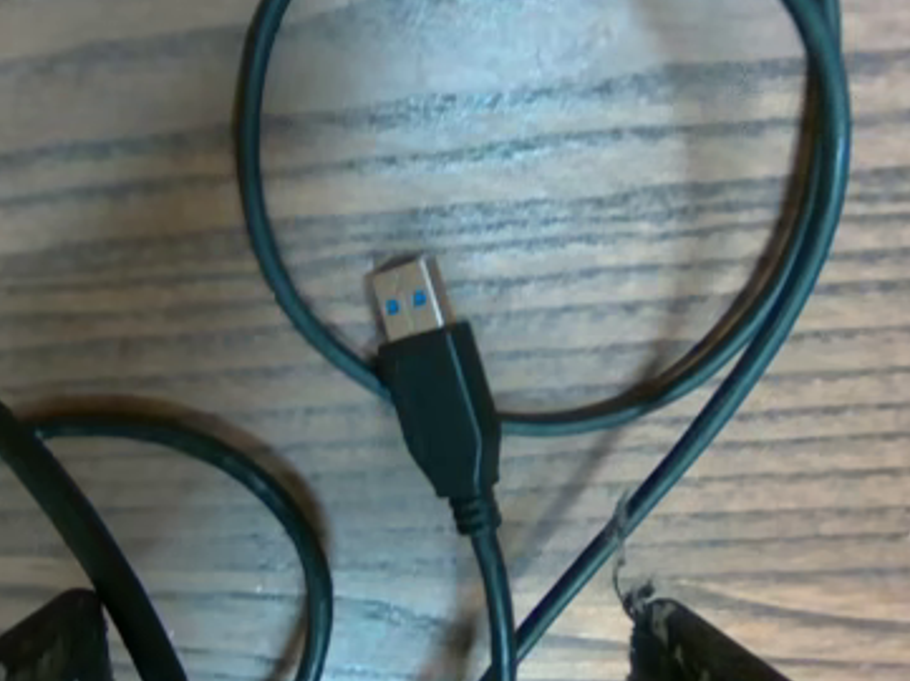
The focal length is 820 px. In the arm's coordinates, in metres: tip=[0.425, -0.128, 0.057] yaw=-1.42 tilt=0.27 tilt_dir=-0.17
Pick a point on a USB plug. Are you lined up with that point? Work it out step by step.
USB plug: at (429, 359)
Where the gripper would land: (344, 461)
Error right in the picture ≈ 0.014 m
Error up in the picture ≈ 0.023 m
Picture right, in the arm's axes = (cos(yaw), sin(yaw)) = (cos(-1.42), sin(-1.42)) = (0.150, -0.989)
Picture up, in the arm's axes = (-sin(yaw), cos(yaw)) = (0.989, 0.150)
Move = error right × picture right + error up × picture up = 0.014 × (0.150, -0.989) + 0.023 × (0.989, 0.150) = (0.025, -0.010) m
New position = tip + move = (0.425, -0.128) + (0.025, -0.010) = (0.450, -0.138) m
Length of the move = √(0.025² + (-0.010)²) = 0.027 m
Lined up (within 0.02 m)? 0.027 ≥ 0.02, so no
